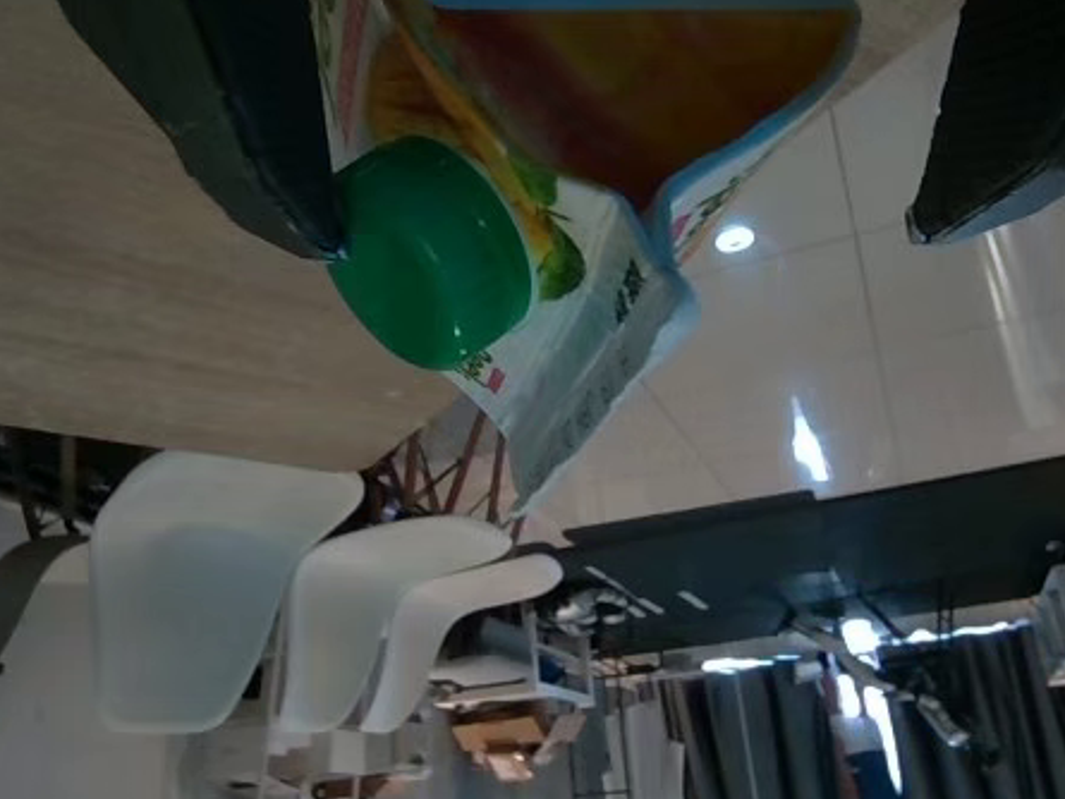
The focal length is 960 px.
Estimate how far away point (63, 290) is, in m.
0.52
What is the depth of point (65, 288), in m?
0.52
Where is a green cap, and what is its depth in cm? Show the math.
Position in the image: (434, 271)
Edges: (361, 157), (487, 346)
Size in pixels = sqrt((487 - 361)**2 + (346 - 157)**2) = 227 px
Actual size ~ 2.8 cm
Distance from the camera = focal length * actual size / size in pixels = 960 * 2.8 / 227 = 11.8 cm
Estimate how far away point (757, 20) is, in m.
0.11
